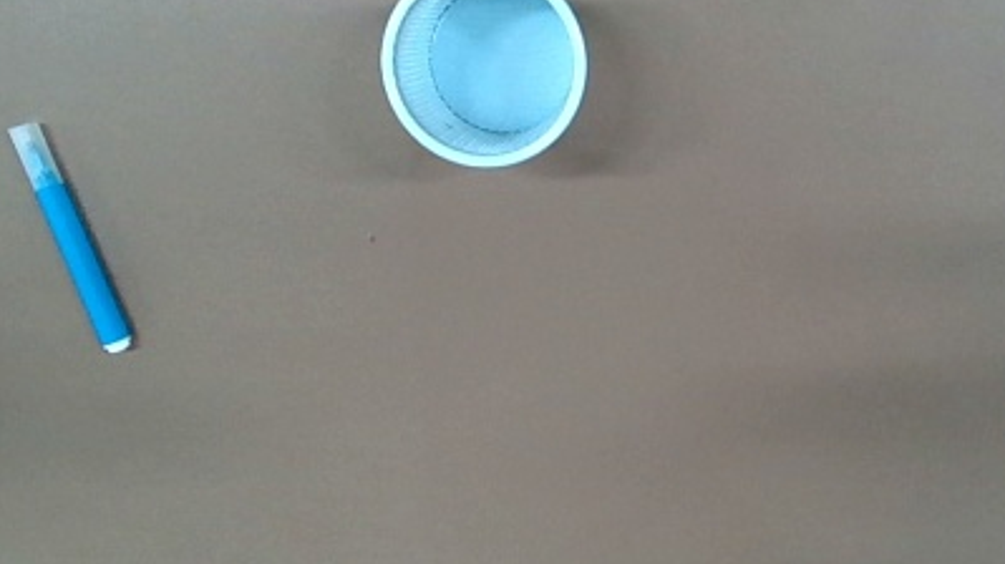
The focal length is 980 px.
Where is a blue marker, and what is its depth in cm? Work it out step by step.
Location: (76, 248)
Edges: (23, 126), (121, 350)
Apparent size = √((121 - 23)² + (350 - 126)²) = 244 px
Actual size ≈ 13.2 cm
Depth = focal length × actual size / apparent size = 980 × 13.2 / 244 = 53.0 cm
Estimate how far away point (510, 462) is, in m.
0.581
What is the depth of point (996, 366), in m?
0.569
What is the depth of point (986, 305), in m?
0.560
